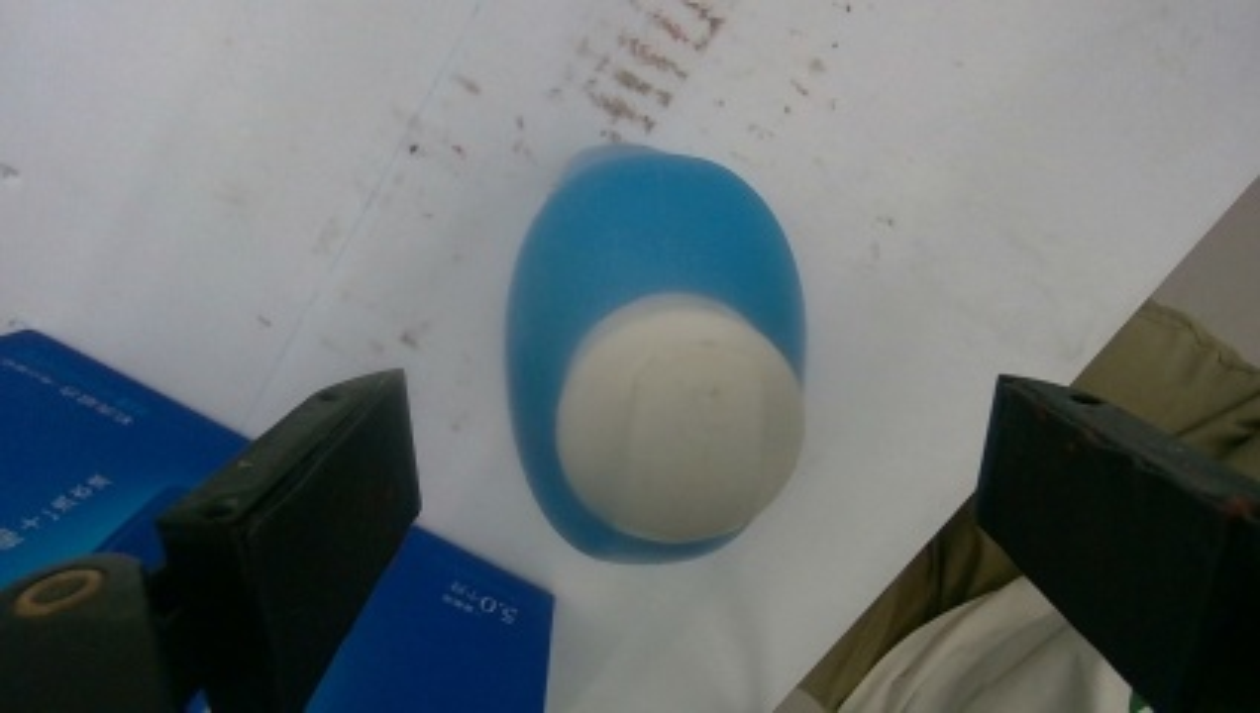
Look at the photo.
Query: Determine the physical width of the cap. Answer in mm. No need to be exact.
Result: The real width of the cap is roughly 32 mm.
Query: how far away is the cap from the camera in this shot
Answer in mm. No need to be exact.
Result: The camera is separated from the cap by 74 mm.
